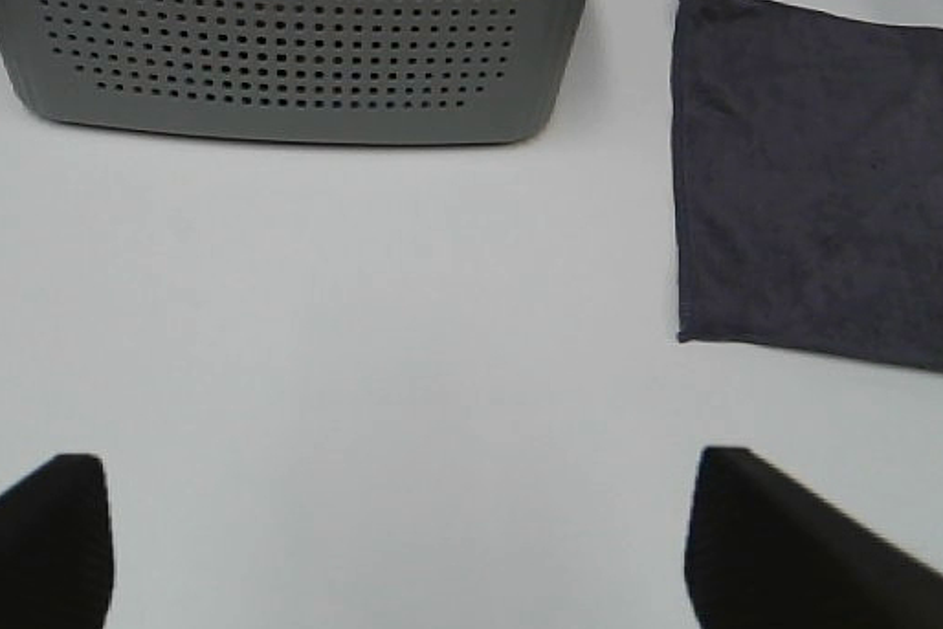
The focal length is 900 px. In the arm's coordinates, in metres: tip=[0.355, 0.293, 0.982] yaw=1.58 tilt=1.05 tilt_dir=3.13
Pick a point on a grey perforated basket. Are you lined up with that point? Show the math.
Grey perforated basket: pixel (215, 6)
Where the gripper would land if lowered straight down: below the image
Error right in the image ≈ -0.084 m
Error up in the image ≈ 0.352 m
Image right, in the arm's axes = (cos(yaw), sin(yaw)) = (cos(1.58), sin(1.58)) = (-0.009, 1.000)
Image up, in the arm's axes = (-sin(yaw), cos(yaw)) = (-1.000, -0.009)
Move = error right × image right + error up × image up = -0.084 × (-0.009, 1.000) + 0.352 × (-1.000, -0.009) = (-0.351, -0.087) m
Target = tip + move = (0.355, 0.293) + (-0.351, -0.087) = (0.004, 0.206) m
Length of the move = √((-0.351)² + (-0.087)²) = 0.362 m
Lined up (within 0.02 m)? 0.362 ≥ 0.02, so no
